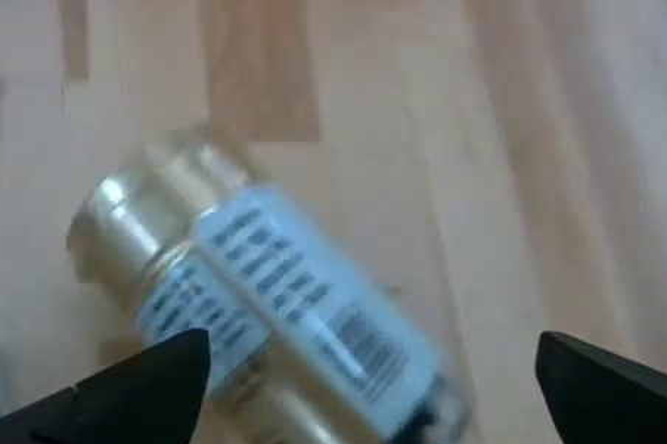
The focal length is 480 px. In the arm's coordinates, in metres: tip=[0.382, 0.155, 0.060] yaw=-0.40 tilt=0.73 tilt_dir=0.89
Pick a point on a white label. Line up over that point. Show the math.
White label: at (260, 338)
Going straight down, the gripper lands at: (362, 357)
Gap right in the image ≈ -0.026 m
Gap up in the image ≈ 0.004 m
Image right, in the arm's axes = (cos(yaw), sin(yaw)) = (cos(-0.40), sin(-0.40)) = (0.921, -0.389)
Image up, in the arm's axes = (-sin(yaw), cos(yaw)) = (0.389, 0.921)
Move = gap right × image right + gap up × image up = -0.026 × (0.921, -0.389) + 0.004 × (0.389, 0.921) = (-0.022, 0.014) m
New position = tip + move = (0.382, 0.155) + (-0.022, 0.014) = (0.360, 0.169) m
Length of the move = √((-0.022)² + 0.014²) = 0.026 m
Already lined up (within 0.02 m)? 0.026 ≥ 0.02, so no
